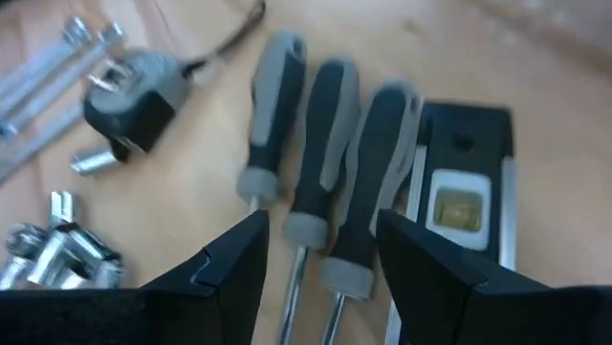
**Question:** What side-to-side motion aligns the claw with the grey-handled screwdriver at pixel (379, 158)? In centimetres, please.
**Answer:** Roughly 2.2 centimetres to the right for the grey-handled screwdriver at pixel (379, 158).

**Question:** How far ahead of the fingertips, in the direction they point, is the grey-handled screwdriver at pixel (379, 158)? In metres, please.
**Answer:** About 0.033 metres.

